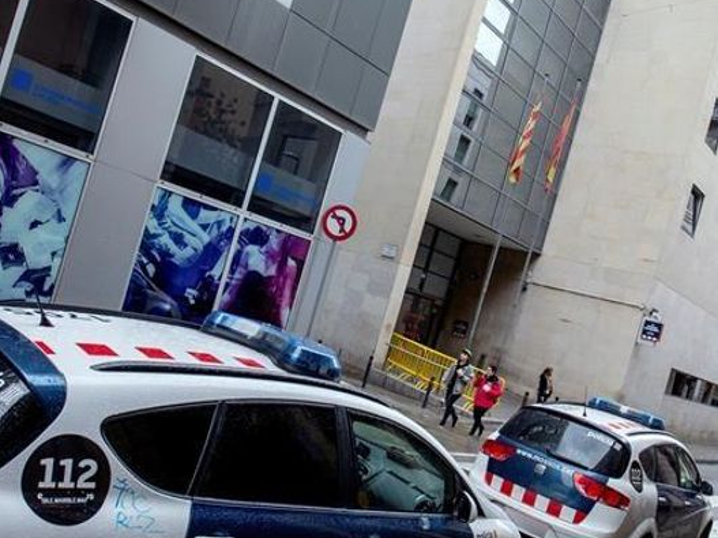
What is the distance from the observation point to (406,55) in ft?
72.6

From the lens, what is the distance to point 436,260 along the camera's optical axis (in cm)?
2697

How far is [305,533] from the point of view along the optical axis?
3.53 meters

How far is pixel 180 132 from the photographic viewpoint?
11453 mm

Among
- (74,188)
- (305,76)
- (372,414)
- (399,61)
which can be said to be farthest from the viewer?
(399,61)

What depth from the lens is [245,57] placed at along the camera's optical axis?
11.9 m

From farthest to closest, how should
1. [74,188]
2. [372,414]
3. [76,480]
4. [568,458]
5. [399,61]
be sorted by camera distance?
[399,61] → [74,188] → [568,458] → [372,414] → [76,480]

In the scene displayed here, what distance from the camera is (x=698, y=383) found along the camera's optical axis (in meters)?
30.4

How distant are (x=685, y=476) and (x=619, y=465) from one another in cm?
189

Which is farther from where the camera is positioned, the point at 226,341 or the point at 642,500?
the point at 642,500

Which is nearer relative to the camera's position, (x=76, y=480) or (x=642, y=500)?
(x=76, y=480)

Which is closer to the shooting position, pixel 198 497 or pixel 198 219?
pixel 198 497

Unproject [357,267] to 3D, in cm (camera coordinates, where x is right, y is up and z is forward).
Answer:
(1, 1, 2124)

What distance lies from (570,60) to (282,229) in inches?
661

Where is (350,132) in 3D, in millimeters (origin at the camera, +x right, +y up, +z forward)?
(-112, 2392, 14036)

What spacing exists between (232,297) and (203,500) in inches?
384

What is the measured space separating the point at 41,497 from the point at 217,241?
9750 millimetres

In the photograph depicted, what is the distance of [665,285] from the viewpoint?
26.1 metres

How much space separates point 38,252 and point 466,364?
9.47 metres

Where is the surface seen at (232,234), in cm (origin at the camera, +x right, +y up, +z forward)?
(-198, 52, 1256)

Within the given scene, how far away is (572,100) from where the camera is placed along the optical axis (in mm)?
27016

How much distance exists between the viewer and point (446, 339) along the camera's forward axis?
1104 inches

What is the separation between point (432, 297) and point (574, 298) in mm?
4873
